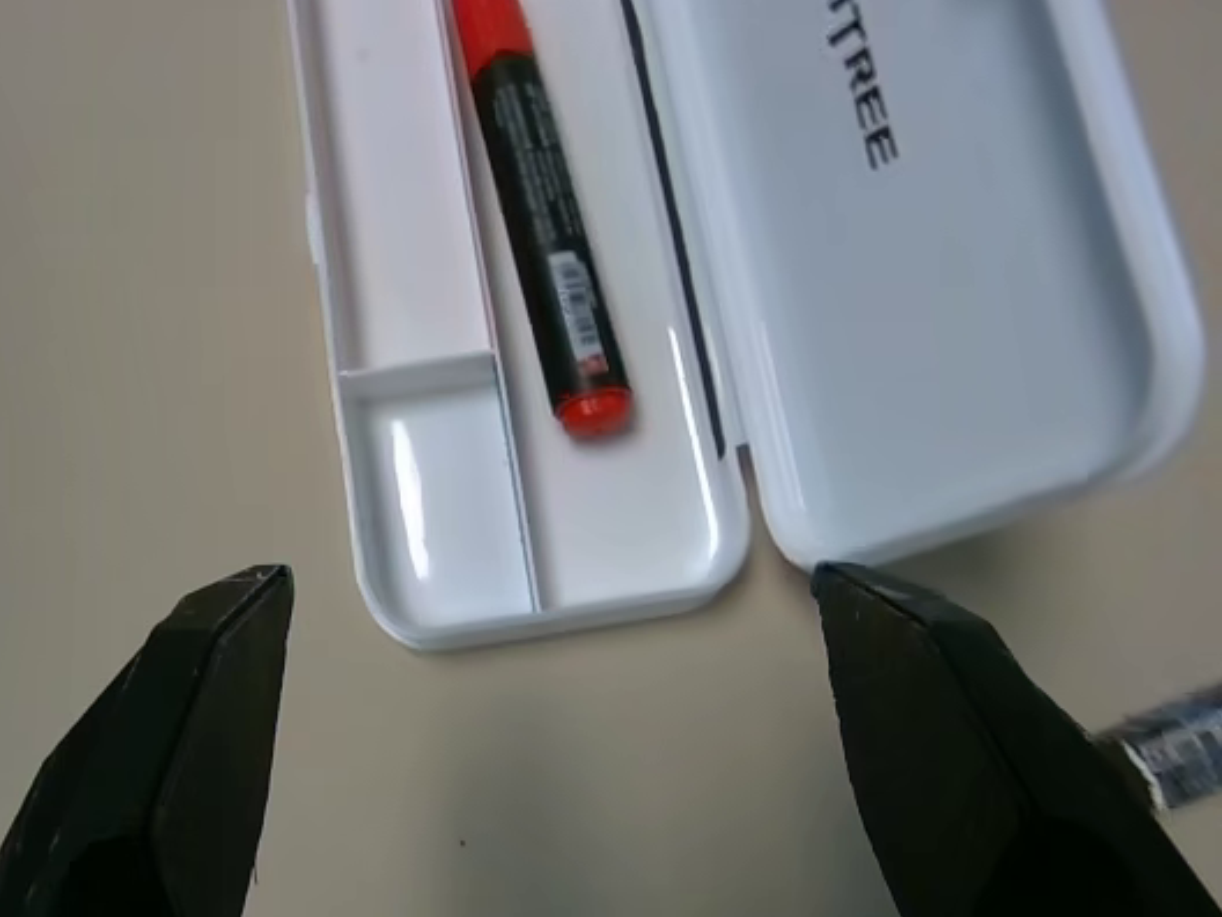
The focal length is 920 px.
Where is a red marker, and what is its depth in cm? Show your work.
Pixel: (591, 394)
Edges: (505, 220), (576, 200)
Apparent size = sqrt((576 - 505)^2 + (220 - 200)^2) = 74 px
Physical size: about 1.7 cm
Depth = focal length * physical size / apparent size = 920 * 1.7 / 74 = 21.1 cm
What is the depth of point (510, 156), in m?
0.210
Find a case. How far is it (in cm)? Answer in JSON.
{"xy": [940, 336], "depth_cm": 15.0}
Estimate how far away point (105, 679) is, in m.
0.209
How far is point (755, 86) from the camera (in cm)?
19.3
